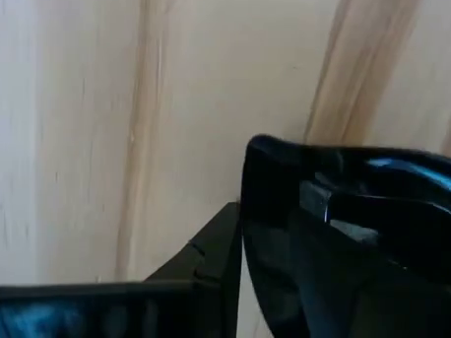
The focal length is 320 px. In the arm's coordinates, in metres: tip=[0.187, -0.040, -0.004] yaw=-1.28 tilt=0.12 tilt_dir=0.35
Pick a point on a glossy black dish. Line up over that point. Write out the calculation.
Glossy black dish: pixel (394, 240)
Spot straight below the gripper: (268, 219)
Offset right in the image ~ 0.043 m
Offset up in the image ~ -0.007 m
Image right, in the arm's axes = (cos(yaw), sin(yaw)) = (cos(-1.28), sin(-1.28)) = (0.287, -0.958)
Image up, in the arm's axes = (-sin(yaw), cos(yaw)) = (0.958, 0.287)
Move = offset right * image right + offset up * image up = 0.043 * (0.287, -0.958) + (-0.007) * (0.958, 0.287) = (0.006, -0.043) m
Target = tip + move = (0.187, -0.040) + (0.006, -0.043) = (0.193, -0.083) m
Distance to move = sqrt(0.006**2 + (-0.043)**2) = 0.043 m
Lined up before the move (within 0.02 m)? 0.043 >= 0.02, so no
